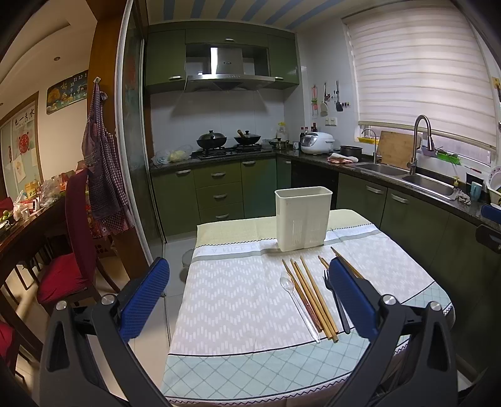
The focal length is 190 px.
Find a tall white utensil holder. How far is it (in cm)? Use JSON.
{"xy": [303, 209], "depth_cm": 46.4}
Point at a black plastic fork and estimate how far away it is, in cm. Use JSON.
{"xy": [343, 321], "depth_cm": 27.8}
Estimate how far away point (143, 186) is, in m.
1.370
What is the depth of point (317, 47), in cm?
155.5
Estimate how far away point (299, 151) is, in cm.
201.0
